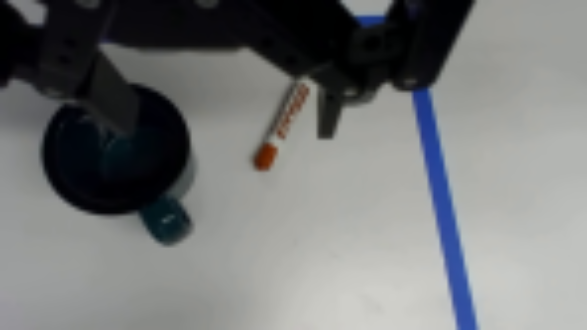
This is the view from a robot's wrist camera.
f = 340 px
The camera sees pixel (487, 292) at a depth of 372 millimetres.
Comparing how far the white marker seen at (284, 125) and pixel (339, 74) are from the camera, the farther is the white marker seen at (284, 125).
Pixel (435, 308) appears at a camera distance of 359 millimetres.
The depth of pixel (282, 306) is 335 millimetres.
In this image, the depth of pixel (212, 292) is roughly 326 millimetres.
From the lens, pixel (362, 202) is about 369 millimetres away.
